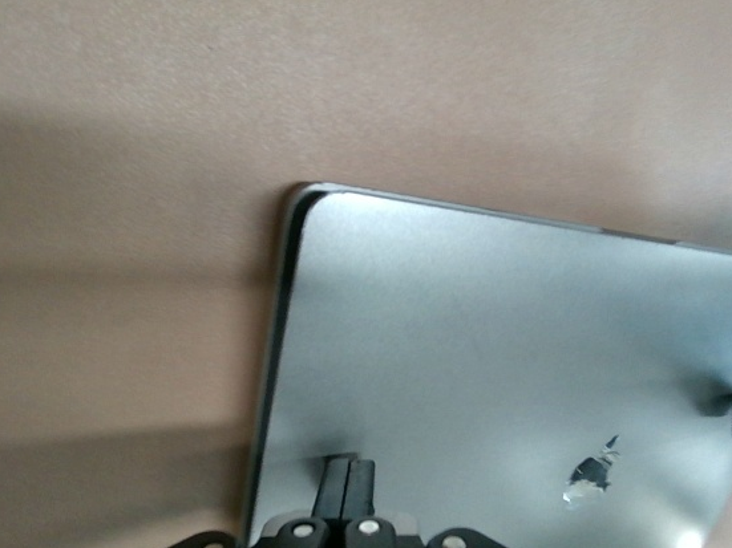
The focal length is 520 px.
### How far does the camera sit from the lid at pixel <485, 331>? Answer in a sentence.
The depth of the lid at pixel <485, 331> is 7.4 in.

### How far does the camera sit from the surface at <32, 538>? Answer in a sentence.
The depth of the surface at <32, 538> is 5.5 in.

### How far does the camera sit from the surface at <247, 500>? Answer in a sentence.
The depth of the surface at <247, 500> is 6.5 in.

